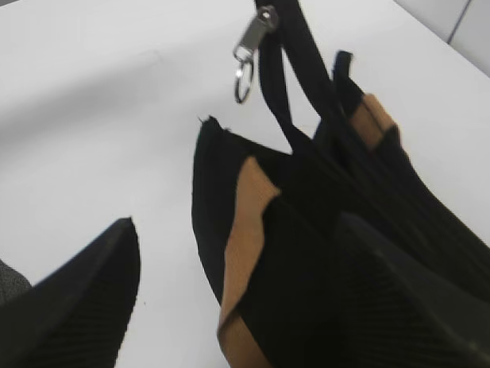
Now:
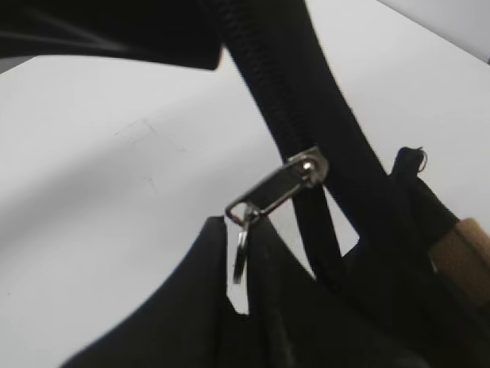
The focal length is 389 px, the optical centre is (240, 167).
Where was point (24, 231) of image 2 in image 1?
[45, 124]
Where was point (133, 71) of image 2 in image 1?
[150, 9]
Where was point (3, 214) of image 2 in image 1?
[28, 109]
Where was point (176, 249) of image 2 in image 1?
[171, 152]
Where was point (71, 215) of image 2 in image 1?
[86, 117]
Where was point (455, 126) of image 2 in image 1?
[409, 87]
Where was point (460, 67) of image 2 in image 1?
[423, 42]
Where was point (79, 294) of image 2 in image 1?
[88, 176]
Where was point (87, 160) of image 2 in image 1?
[103, 76]
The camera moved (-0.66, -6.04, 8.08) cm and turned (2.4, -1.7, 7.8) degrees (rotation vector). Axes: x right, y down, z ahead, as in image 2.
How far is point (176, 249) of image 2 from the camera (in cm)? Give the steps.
Same point in image 1: (171, 152)
Lens distortion: small
Without the rotation = (171, 152) rotated by (-2.4, 1.7, -7.8) degrees = (183, 177)
Disparity in y = 177 - 249 = -72 px
Pixels from centre = 177 - 167 = 10 px
Depth = (focal length * move down - pixels from centre * move ahead) / disparity = (389 * (-6.04) - 10 * 8.08) / (-72) = (-2349.56 - 80.8) / (-72) = -2430.36 / (-72) = 33.8 cm
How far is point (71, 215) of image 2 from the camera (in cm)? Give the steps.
Same point in image 1: (86, 117)
Lens distortion: small
Without the rotation = (86, 117) rotated by (-2.4, 1.7, -7.8) degrees = (95, 154)
Disparity in y = 154 - 215 = -61 px
Pixels from centre = 154 - 167 = -13 px
Depth = (focal length * move down - pixels from centre * move ahead) / disparity = (389 * (-6.04) - (-13) * 8.08) / (-61) = (-2349.56 - (-105.04)) / (-61) = -2244.52 / (-61) = 36.8 cm
